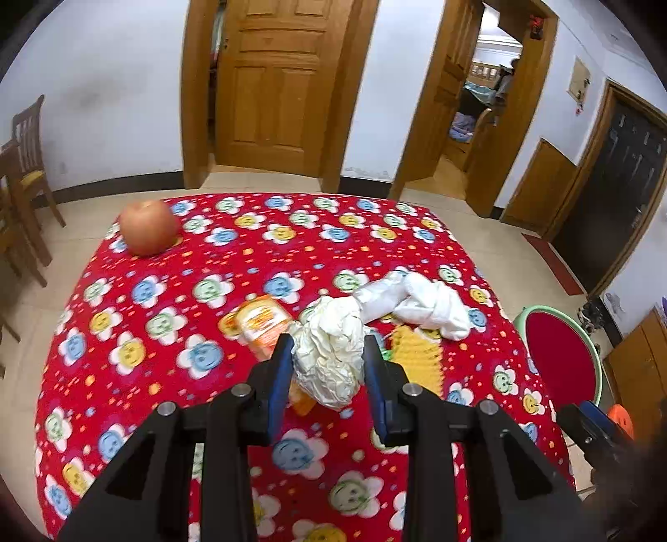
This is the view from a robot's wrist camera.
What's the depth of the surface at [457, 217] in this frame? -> roughly 68.1 inches
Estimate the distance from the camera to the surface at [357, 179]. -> roughly 60.1 inches
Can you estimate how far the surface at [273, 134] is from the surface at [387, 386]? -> roughly 69.3 inches
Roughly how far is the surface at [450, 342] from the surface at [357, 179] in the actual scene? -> roughly 57.3 inches
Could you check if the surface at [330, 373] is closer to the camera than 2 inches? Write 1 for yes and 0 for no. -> 0
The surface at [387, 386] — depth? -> roughly 3.2 inches
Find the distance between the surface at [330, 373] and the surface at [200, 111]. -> roughly 64.8 inches
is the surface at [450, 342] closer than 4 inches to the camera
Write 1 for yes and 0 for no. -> 0
